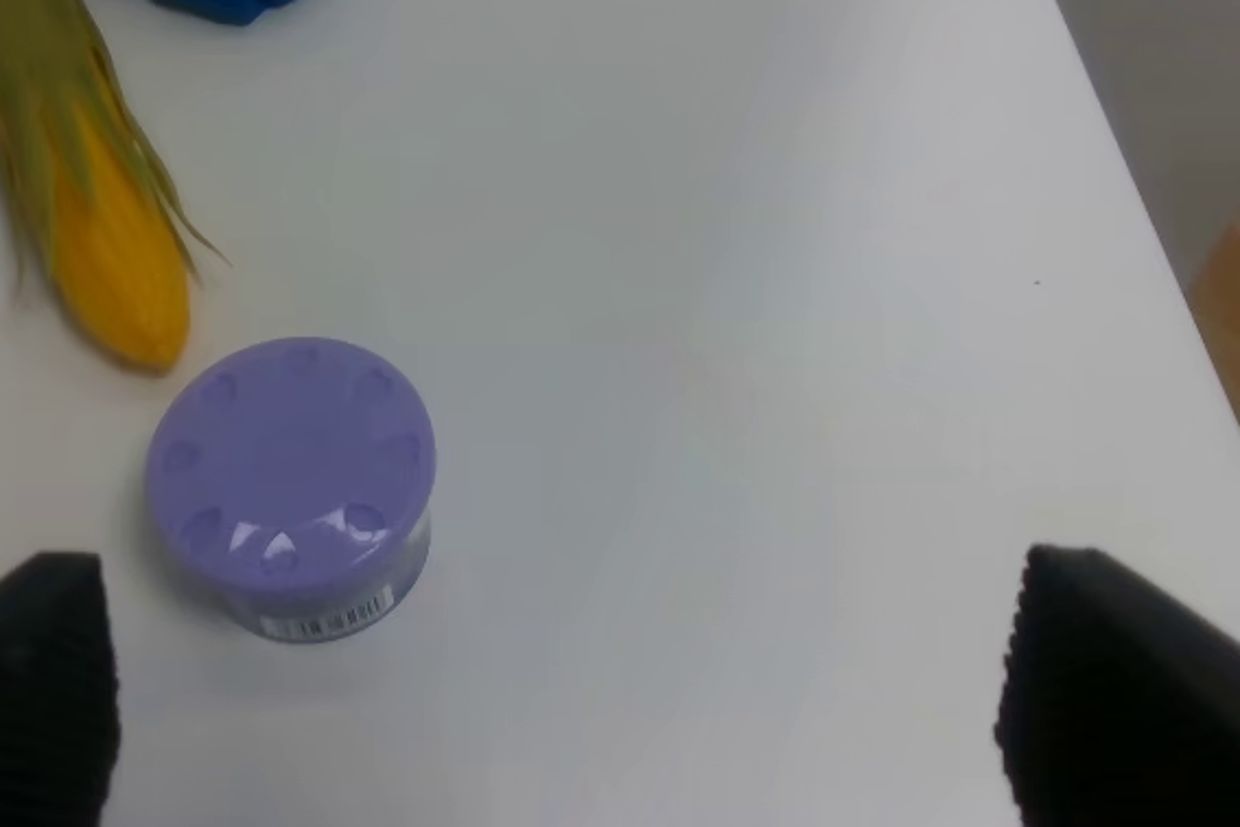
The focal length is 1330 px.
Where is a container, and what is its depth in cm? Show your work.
Pixel: (294, 484)
Edges: (290, 338), (290, 642)
Span in the image = 642 - 338 = 304 px
Physical span: about 8.8 cm
Distance = focal length * physical span / span in the image = 1330 * 8.8 / 304 = 38.5 cm
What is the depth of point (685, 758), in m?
0.374
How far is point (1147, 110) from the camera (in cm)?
112.3
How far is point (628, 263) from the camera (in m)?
0.484
